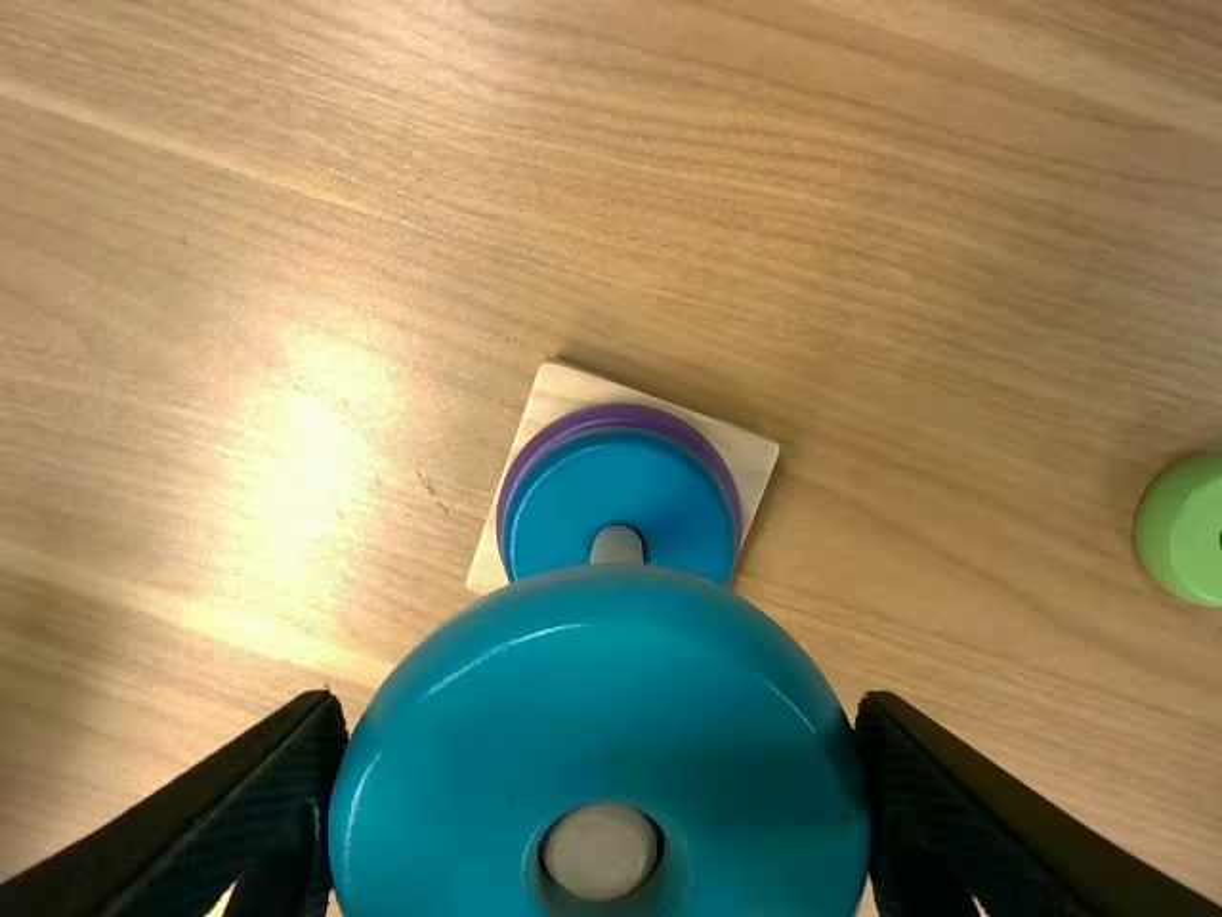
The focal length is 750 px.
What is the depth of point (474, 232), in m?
0.254
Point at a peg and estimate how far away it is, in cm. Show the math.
Location: (615, 547)
Edges: (592, 544), (642, 544)
Size in the image = 642 - 592 = 50 px
Actual size: about 1.3 cm
Distance from the camera = focal length * actual size / size in the image = 750 * 1.3 / 50 = 19.5 cm
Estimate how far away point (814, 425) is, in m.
0.262
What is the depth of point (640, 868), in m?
0.084
